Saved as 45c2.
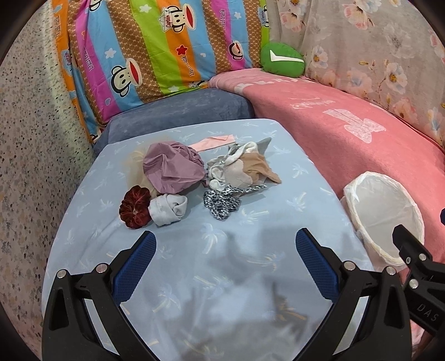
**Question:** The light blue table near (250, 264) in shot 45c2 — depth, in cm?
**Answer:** 22.5

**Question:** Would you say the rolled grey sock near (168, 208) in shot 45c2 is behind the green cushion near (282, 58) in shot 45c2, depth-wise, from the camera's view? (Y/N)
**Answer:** N.

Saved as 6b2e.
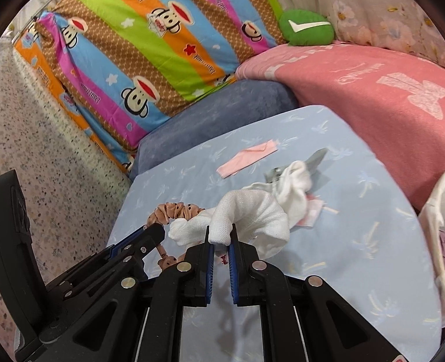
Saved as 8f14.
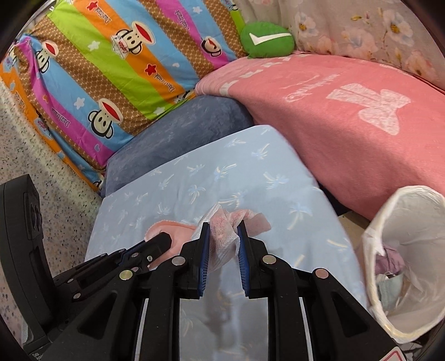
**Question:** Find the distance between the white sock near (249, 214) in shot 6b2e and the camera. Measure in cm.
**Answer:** 13.2

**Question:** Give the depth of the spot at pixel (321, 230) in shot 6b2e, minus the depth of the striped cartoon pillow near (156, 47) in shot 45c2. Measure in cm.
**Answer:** -45.3

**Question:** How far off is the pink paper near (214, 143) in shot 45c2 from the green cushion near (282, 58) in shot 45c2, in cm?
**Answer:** 105.6

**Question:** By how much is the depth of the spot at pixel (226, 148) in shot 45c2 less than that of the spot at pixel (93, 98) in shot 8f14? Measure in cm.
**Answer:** 16.6

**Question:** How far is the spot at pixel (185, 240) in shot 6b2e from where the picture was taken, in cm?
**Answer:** 12.4

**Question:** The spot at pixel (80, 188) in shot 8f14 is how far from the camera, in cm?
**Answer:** 69.9

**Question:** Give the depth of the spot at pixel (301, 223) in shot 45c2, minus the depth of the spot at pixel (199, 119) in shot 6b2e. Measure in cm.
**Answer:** -46.0

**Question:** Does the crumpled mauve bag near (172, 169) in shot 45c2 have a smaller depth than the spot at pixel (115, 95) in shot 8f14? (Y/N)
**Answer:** Y.

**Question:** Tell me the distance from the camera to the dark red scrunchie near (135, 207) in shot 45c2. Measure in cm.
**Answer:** 27.9

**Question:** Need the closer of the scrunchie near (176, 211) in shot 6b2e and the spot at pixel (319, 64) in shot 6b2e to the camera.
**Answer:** scrunchie near (176, 211) in shot 6b2e

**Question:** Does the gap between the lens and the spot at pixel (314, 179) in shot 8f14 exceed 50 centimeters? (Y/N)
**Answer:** N.

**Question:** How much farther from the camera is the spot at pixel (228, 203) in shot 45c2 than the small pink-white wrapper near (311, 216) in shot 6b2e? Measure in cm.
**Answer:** 5.6

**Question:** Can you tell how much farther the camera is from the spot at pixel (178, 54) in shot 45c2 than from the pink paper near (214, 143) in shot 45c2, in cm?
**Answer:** 30.7

